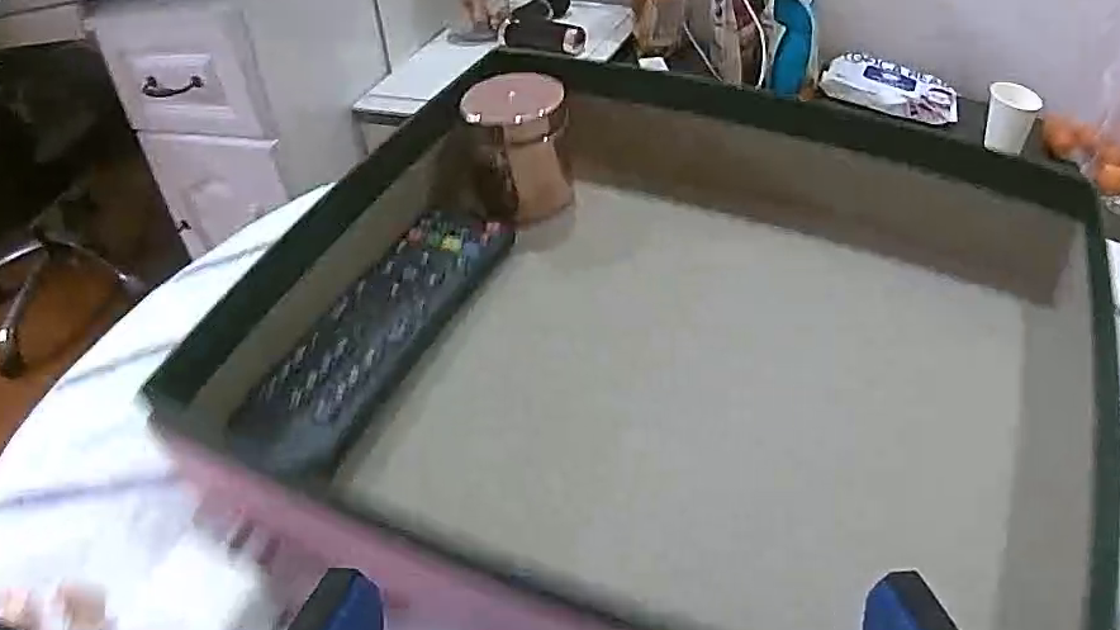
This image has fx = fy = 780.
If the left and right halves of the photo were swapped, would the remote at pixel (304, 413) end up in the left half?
no

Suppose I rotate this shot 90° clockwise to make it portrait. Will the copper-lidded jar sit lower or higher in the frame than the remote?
lower

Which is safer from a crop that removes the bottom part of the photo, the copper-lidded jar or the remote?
the copper-lidded jar

